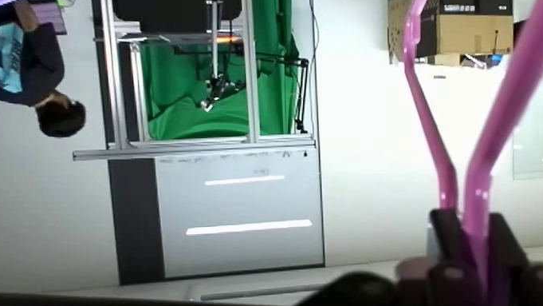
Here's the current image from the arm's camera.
(1) If you stretched a string from point (303, 138) straight to point (304, 22), how long would it be?
A. 1.28 metres
B. 0.51 metres
C. 0.81 metres
Solution: C. 0.81 metres
(2) Depth to point (411, 215), please.
A. 9.11 metres
B. 4.38 metres
Solution: B. 4.38 metres
(3) If I drew a straight line from point (335, 63) to point (479, 39), how long would it be?
A. 1.01 metres
B. 0.51 metres
Solution: A. 1.01 metres
(4) At what distance from the camera does point (311, 95) appear?
A. 6.46 metres
B. 10.32 metres
C. 4.04 metres
D. 16.49 metres
Solution: C. 4.04 metres
(5) Could you work out the distance between point (411, 215) and point (311, 95)?
A. 1.22 metres
B. 0.62 metres
Solution: A. 1.22 metres
(6) depth of point (307, 24)
A. 8.46 metres
B. 1.95 metres
C. 4.07 metres
Solution: C. 4.07 metres
